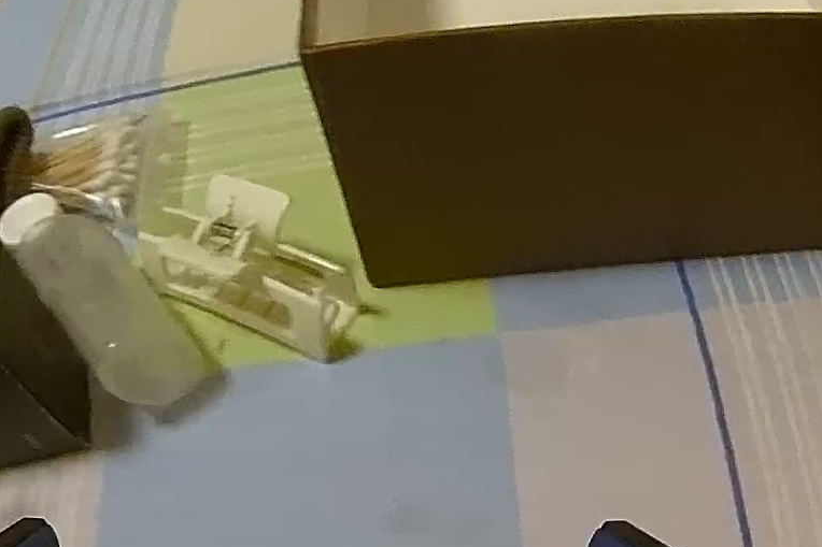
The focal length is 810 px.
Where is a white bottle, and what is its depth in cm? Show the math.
Location: (113, 315)
Endpoints: (63, 326), (137, 269)
Size in pixels = sqrt((137 - 63)**2 + (326 - 269)**2) = 93 px
Actual size ~ 3.5 cm
Depth = focal length * actual size / size in pixels = 810 * 3.5 / 93 = 30.5 cm
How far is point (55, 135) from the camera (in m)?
0.37
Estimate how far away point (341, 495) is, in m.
0.27
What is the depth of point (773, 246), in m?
0.27
